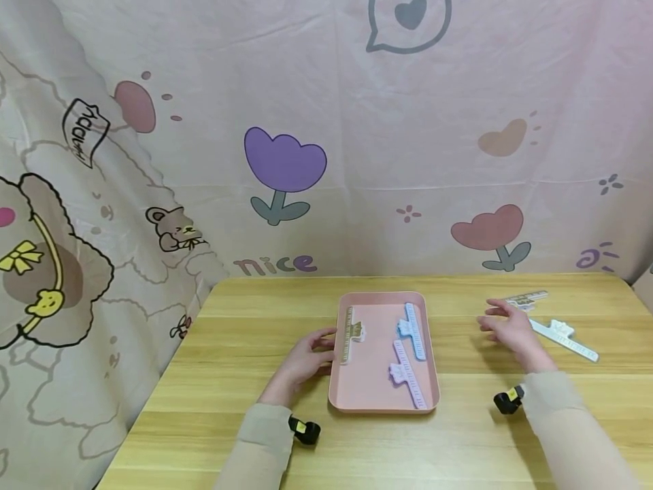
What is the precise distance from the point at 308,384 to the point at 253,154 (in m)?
0.465

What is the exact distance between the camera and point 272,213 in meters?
0.667

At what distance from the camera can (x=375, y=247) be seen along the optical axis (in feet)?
2.327

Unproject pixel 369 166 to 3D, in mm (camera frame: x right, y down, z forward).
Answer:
(77, -153, 550)

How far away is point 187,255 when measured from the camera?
74.6cm

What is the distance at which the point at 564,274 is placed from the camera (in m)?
0.714

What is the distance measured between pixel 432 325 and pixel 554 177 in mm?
401

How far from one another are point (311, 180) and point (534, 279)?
58.9 cm

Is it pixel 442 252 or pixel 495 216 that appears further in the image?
pixel 442 252

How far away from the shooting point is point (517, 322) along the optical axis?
0.507m

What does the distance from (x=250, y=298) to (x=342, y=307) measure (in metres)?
0.234

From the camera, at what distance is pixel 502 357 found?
0.578 m

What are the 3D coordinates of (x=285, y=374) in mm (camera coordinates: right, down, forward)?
(-63, 225, 506)

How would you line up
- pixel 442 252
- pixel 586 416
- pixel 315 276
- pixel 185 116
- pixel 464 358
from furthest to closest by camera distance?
pixel 315 276 > pixel 442 252 > pixel 464 358 > pixel 185 116 > pixel 586 416

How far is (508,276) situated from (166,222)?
77.5 centimetres

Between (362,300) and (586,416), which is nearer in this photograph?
(586,416)

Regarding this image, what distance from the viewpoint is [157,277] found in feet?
2.097

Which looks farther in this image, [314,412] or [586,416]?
[314,412]

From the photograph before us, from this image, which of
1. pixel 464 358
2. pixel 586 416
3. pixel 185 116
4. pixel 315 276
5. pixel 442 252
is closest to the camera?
pixel 586 416

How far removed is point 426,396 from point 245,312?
436 mm

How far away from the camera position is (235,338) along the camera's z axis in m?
0.700

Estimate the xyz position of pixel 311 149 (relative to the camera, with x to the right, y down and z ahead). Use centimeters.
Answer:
(-2.4, -18.1, 54.4)

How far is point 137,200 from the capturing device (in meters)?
0.624
